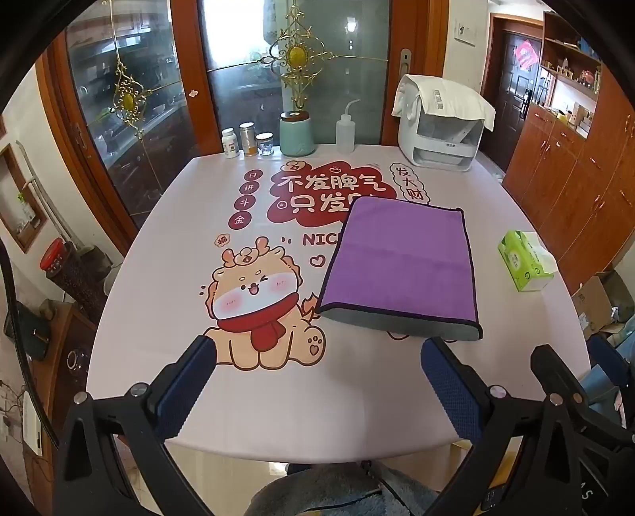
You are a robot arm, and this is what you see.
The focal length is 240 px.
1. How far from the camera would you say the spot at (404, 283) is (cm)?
About 42 cm
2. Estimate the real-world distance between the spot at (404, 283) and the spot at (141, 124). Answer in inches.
About 43 in
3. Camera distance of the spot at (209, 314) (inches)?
About 16 in
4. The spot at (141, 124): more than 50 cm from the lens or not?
Yes
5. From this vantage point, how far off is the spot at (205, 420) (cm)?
About 28 cm
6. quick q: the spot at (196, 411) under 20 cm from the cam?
No
